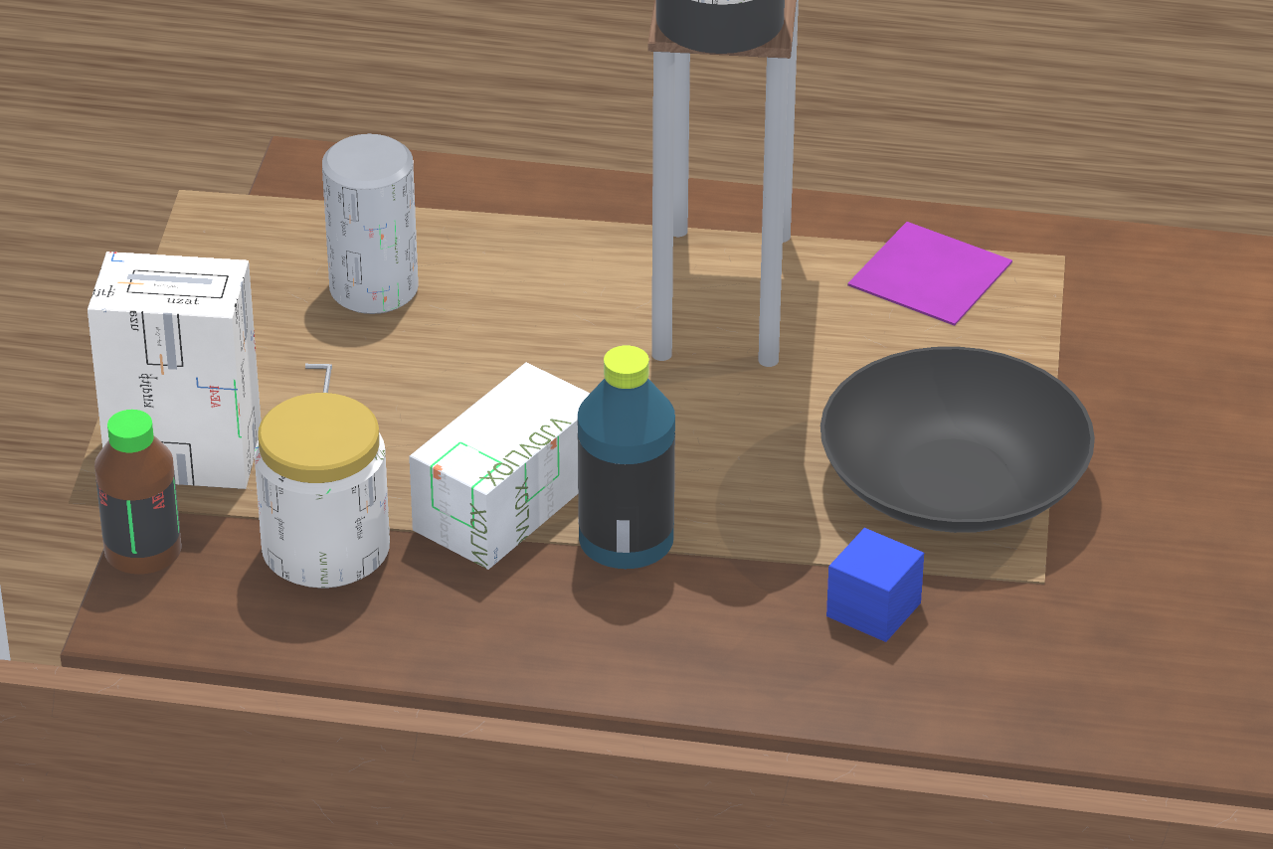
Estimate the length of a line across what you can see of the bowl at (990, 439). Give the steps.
Physical size ≈ 19.0 cm
Edges: (821, 439), (1094, 439)
Size in pixels = 1094 − 821 = 273 px
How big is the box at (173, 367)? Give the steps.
Physical size ≈ 16.6 cm
Edges: (165, 256), (183, 484)
Size in pixels = √((183 − 165)² + (484 − 256)²) = 229 px
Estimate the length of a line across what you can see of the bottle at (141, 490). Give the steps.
Physical size ≈ 5.3 cm
Edges: (97, 495), (175, 487)
Size in pixels = √((175 − 97)² + (495 − 487)²) = 78 px
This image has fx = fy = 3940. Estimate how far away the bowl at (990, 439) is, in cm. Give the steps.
Distance = focal length × physical size / size in pixels = 3940 × 19.0 / 273 = 274.2 cm
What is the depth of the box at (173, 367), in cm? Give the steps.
Distance = focal length × physical size / size in pixels = 3940 × 16.6 / 229 = 285.6 cm
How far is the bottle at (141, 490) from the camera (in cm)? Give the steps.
Distance = focal length × physical size / size in pixels = 3940 × 5.3 / 78 = 267.7 cm
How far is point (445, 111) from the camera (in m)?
4.535
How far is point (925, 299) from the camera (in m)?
2.927
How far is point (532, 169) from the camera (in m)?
3.059
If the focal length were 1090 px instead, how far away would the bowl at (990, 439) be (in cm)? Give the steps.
Distance = focal length × physical size / size in pixels = 1090 × 19.0 / 273 = 75.9 cm
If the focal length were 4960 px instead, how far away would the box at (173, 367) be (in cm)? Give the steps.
Distance = focal length × physical size / size in pixels = 4960 × 16.6 / 229 = 359.5 cm
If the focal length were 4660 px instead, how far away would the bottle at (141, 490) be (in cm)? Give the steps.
Distance = focal length × physical size / size in pixels = 4660 × 5.3 / 78 = 316.6 cm
